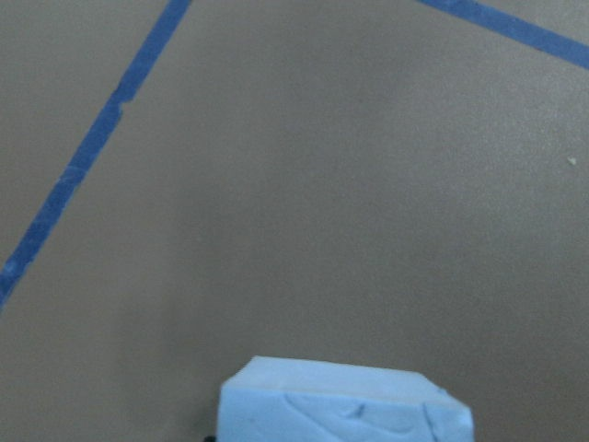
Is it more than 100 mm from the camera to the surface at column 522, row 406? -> yes
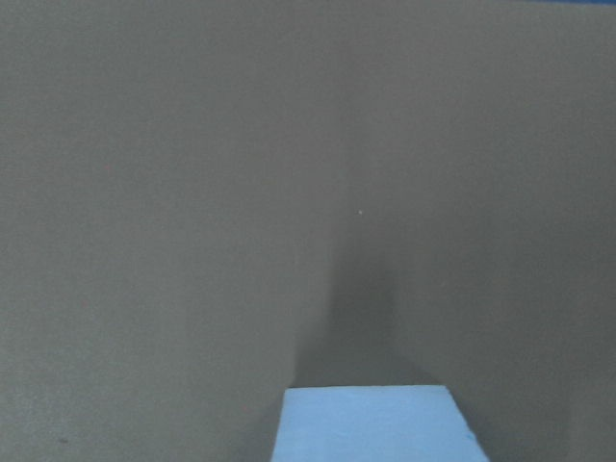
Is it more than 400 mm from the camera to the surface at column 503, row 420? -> no
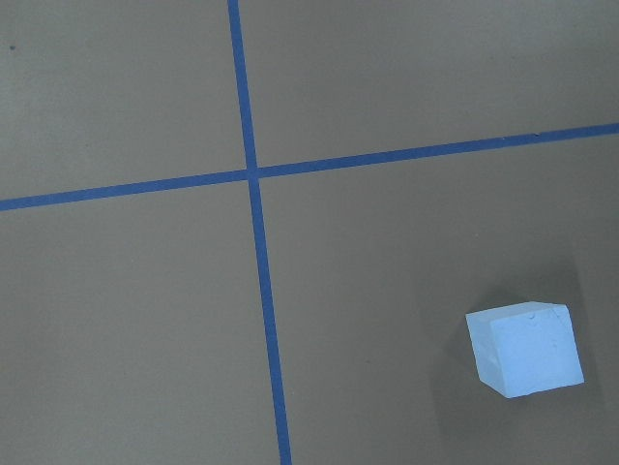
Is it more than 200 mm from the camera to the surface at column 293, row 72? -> yes
